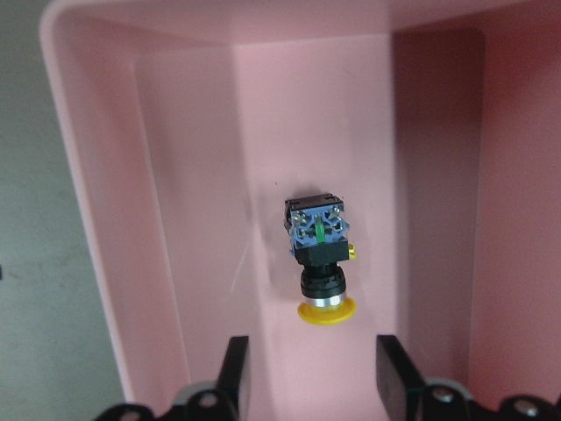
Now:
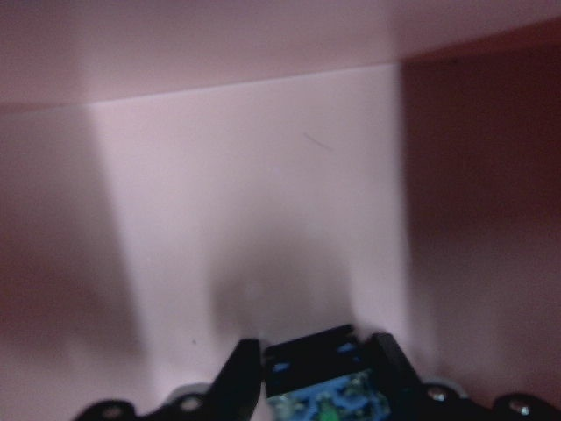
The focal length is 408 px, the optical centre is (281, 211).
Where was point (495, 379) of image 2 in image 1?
[434, 211]
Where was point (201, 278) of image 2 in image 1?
[284, 146]
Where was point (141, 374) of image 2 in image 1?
[247, 201]
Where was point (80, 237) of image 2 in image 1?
[222, 120]
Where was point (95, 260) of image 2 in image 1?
[229, 133]
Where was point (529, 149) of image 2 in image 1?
[454, 82]
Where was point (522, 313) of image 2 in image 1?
[449, 173]
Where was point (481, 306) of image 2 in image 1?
[428, 168]
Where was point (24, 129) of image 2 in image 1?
[199, 58]
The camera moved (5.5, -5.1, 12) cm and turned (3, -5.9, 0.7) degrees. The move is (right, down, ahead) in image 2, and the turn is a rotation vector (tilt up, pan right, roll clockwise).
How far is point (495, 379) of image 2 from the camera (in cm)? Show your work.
In image 1: (434, 211)
Lens distortion: small
Corrected for the turn = (434, 211) rotated by (-3, 5.9, -0.7) degrees = (484, 231)
Shift in y = 231 - 379 = -148 px
Pixels from centre = 231 - 211 = 20 px
Depth = (focal length * move down - pixels from centre * move ahead) / shift = (408 * (-5.1) - 20 * 12) / (-148) = (-2080.8 - 240) / (-148) = -2320.8 / (-148) = 15.7 cm
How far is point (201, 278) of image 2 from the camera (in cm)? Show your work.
In image 1: (284, 146)
Lens distortion: small
Corrected for the turn = (284, 146) rotated by (-3, 5.9, -0.7) degrees = (325, 167)
Shift in x = 325 - 201 = 124 px
Pixels from centre = 325 - 281 = 44 px
Depth = (focal length * move right - pixels from centre * move ahead) / shift = (408 * 5.5 - 44 * 12) / 124 = (2244 - 528) / 124 = 1716 / 124 = 13.8 cm
